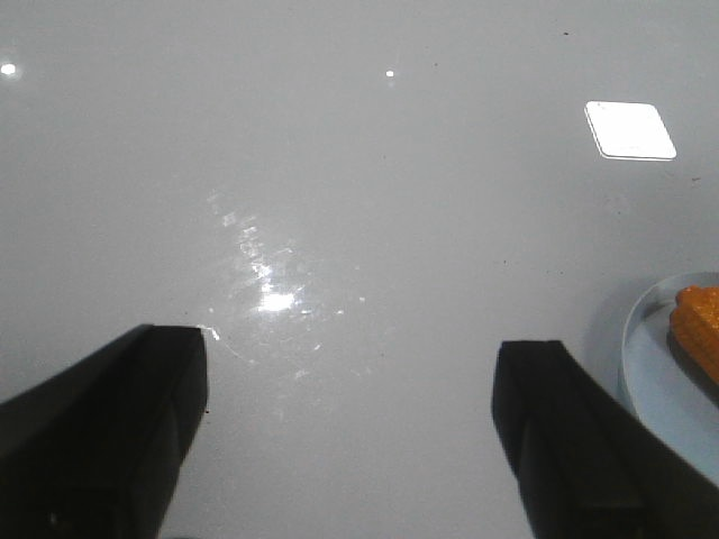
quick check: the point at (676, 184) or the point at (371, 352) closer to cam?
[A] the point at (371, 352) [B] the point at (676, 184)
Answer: A
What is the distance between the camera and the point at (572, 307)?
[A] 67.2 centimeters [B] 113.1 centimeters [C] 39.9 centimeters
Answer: C
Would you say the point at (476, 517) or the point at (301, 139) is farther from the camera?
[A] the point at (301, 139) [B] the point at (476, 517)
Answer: A
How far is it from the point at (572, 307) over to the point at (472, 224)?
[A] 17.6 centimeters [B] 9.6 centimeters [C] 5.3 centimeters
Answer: B
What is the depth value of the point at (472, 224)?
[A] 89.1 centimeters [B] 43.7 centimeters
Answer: B
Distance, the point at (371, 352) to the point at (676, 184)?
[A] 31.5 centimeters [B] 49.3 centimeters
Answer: A
